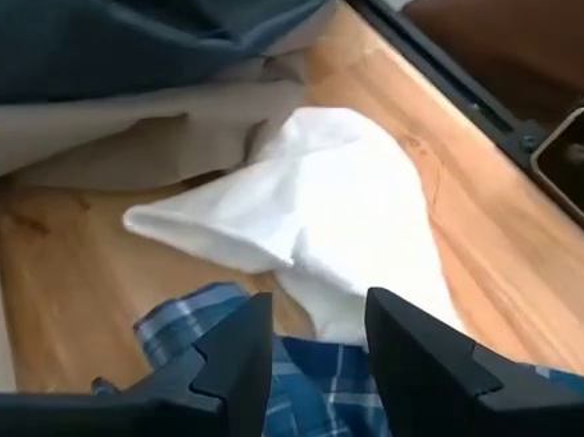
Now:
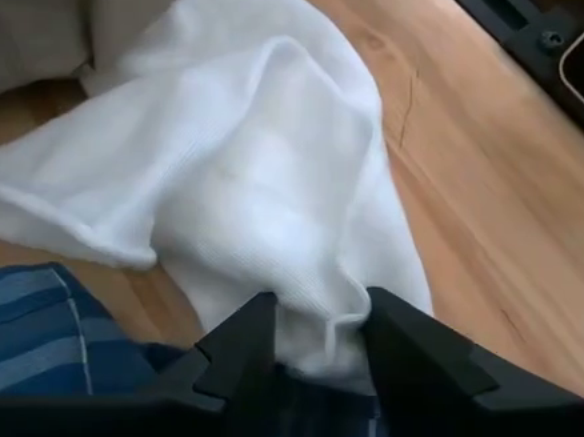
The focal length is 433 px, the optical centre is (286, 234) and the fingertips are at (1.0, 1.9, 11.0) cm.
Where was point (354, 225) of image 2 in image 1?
[407, 263]
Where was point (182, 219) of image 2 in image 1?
[301, 246]
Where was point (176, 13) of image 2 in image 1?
[285, 126]
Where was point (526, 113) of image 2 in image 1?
[514, 189]
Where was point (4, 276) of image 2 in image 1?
[215, 286]
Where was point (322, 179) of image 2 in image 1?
[387, 232]
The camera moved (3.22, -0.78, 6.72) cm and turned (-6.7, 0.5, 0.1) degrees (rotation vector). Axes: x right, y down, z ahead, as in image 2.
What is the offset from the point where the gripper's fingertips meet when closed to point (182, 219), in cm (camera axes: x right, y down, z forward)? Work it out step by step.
In image 1: (301, 246)
Lens distortion: small
Without the rotation = (301, 246) rotated by (6.7, -0.5, -0.1) degrees = (297, 195)
Disparity in x = 297 - 182 = 115 px
Pixels from centre = 297 - 286 = 11 px
Depth = (focal length * move right - pixels from centre * move ahead) / disparity = (433 * 3.22 - 11 * 6.72) / 115 = (1394.26 - 73.92) / 115 = 1320.34 / 115 = 11.5 cm
Right of the camera = (x - centre x) * depth / focal length = (182 - 286) * 11.5 / 433 = -2.8 cm
Down from the camera = (y - centre y) * depth / focal length = (219 - 234) * 11.5 / 433 = -0.4 cm
From the fingertips = (right, down, depth) - fingertips = (-2.8, -0.4, 11.5) - (1.0, 1.9, 11.0) = (-3.8, -2.3, 0.5) cm
Would the fingertips close on that exact spot? no
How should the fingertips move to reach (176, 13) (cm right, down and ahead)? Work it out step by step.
In image 1: (285, 126)
Lens distortion: small
Without the rotation = (285, 126) rotated by (6.7, -0.5, -0.1) degrees = (281, 70)
Disparity in x = 281 - 176 = 105 px
Pixels from centre = 281 - 286 = -5 px
Depth = (focal length * move right - pixels from centre * move ahead) / disparity = (433 * 3.22 - (-5) * 6.72) / 105 = (1394.26 - (-33.6)) / 105 = 1427.86 / 105 = 13.6 cm
Right of the camera = (x - centre x) * depth / focal length = (176 - 286) * 13.6 / 433 = -3.5 cm
Down from the camera = (y - centre y) * depth / focal length = (13 - 234) * 13.6 / 433 = -6.9 cm
From the fingertips = (right, down, depth) - fingertips = (-3.5, -6.9, 13.6) - (1.0, 1.9, 11.0) = (-4.5, -8.8, 2.6) cm
Would the fingertips close on that exact spot? no
